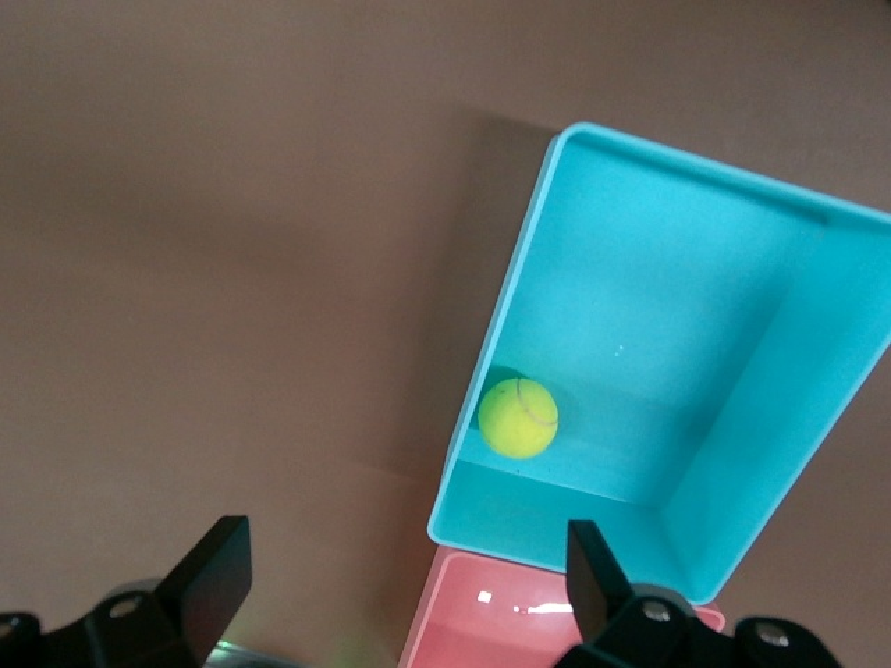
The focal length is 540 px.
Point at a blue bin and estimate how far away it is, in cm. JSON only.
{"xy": [694, 302], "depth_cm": 42.2}
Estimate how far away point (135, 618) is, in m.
0.103
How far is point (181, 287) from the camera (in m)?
0.438
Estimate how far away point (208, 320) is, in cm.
45.0
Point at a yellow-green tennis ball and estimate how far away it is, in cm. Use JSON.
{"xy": [518, 411], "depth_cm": 40.9}
